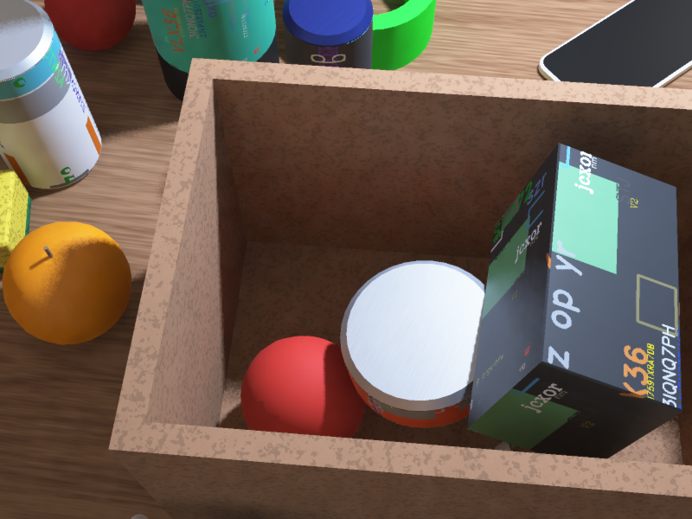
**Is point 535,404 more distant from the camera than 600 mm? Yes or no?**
No.

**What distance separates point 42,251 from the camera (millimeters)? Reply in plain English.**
The depth is 493 mm.

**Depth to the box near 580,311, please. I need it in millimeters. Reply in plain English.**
The depth is 356 mm.

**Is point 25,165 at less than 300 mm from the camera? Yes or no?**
No.

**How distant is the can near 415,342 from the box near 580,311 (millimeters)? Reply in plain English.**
My estimate is 103 mm.

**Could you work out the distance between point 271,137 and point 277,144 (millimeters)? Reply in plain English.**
That's roughly 7 mm.

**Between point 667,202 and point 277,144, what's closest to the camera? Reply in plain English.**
Point 667,202 is the nearer one.

